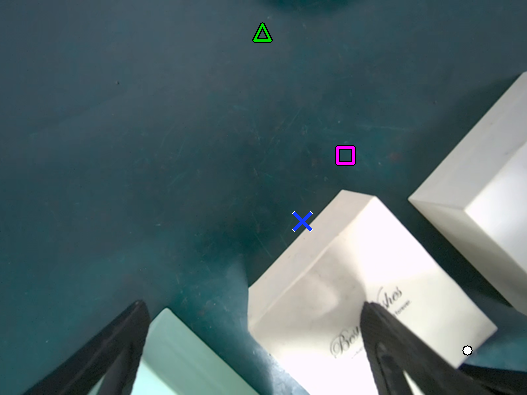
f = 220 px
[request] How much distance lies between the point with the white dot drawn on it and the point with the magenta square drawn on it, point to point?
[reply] Roughly 98 mm in a straight line.
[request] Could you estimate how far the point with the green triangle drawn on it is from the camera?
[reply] The depth is 119 mm.
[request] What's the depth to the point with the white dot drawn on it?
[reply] That's 100 mm.
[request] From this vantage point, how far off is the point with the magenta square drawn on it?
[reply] 126 mm.
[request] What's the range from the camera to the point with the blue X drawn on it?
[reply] Maybe 129 mm.
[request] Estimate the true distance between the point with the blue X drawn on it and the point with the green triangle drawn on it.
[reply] 100 mm or so.
